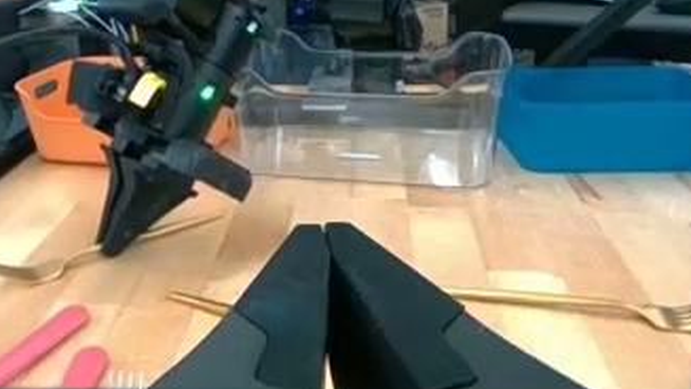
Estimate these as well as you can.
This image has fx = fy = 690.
Q1. If the gold fork at (683, 318) and the pink handle at (68, 322) were packed in a box in reverse order from how the photo shows them, which side would the pink handle at (68, 322) be on, right or left?
A1. Right.

Q2. If I want a cropped picture showing the pink handle at (68, 322) without the gold fork at (683, 318), should I cut from the right or left side?
A2. Right.

